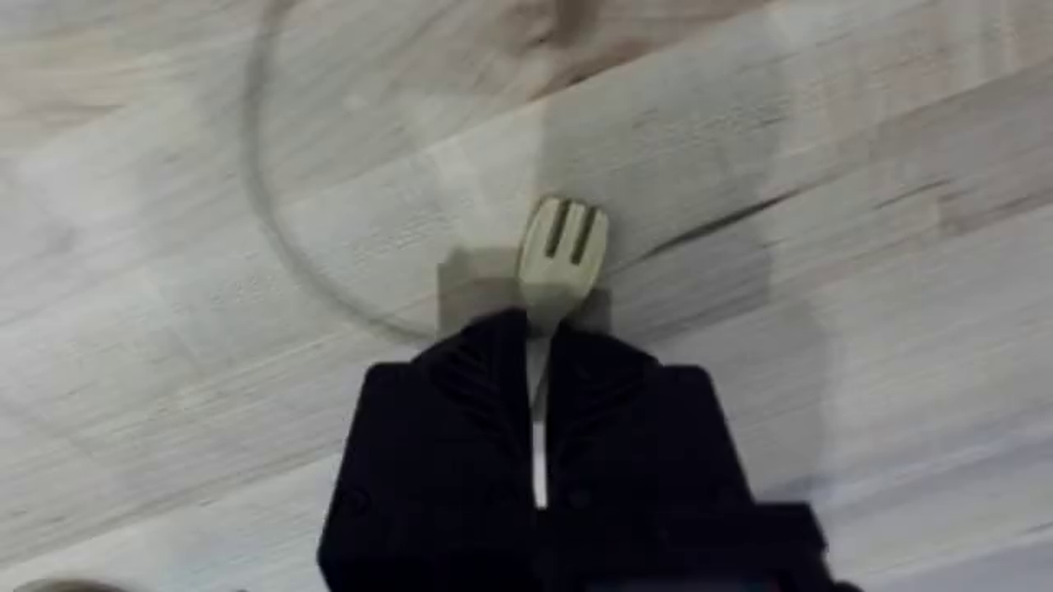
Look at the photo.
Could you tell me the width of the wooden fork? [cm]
2.7 cm

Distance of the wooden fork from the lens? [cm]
19.3 cm

